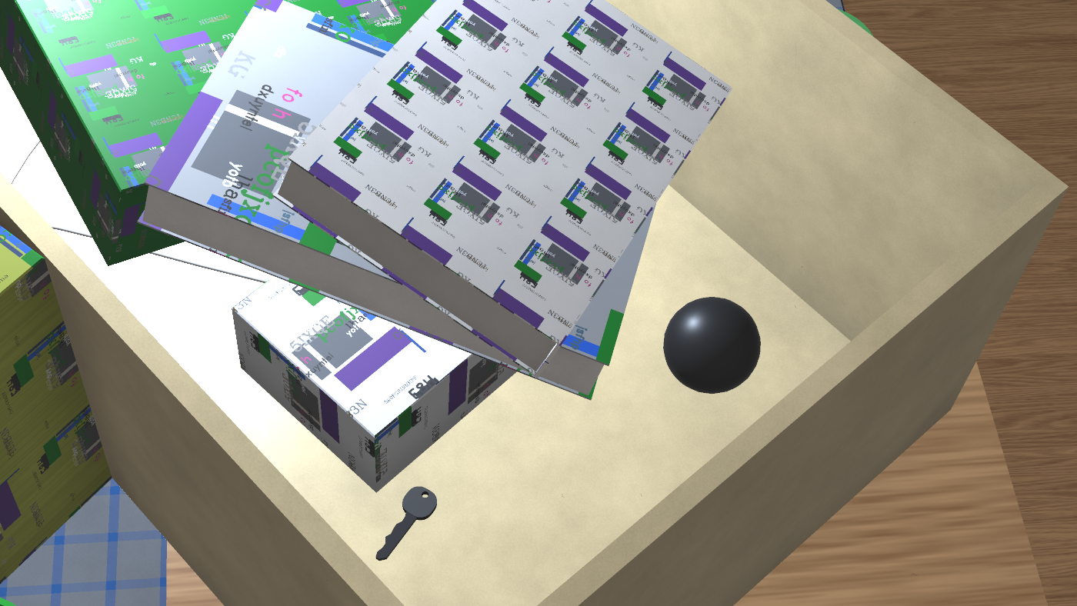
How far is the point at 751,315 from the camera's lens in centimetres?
105.0

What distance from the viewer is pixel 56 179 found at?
107.3cm

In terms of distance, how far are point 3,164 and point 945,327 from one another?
1.944ft

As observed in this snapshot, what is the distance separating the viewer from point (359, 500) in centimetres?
96.4

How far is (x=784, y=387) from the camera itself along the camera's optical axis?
102.3 cm

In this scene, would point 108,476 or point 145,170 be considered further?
point 108,476

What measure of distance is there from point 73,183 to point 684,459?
1.231 ft

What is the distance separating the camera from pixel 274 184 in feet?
2.709

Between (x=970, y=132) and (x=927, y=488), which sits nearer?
(x=970, y=132)

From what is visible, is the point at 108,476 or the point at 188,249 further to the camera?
the point at 188,249

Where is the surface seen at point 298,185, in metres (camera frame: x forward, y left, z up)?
(0.796, 0.112, 0.055)

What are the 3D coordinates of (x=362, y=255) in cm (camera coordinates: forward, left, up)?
(80.4, 8.3, 2.2)

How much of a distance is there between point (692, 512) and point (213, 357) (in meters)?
0.379

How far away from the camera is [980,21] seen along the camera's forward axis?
7.237 feet

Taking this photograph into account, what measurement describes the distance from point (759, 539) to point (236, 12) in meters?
0.400

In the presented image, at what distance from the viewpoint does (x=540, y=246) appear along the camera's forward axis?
0.811 metres

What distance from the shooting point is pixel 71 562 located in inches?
36.84
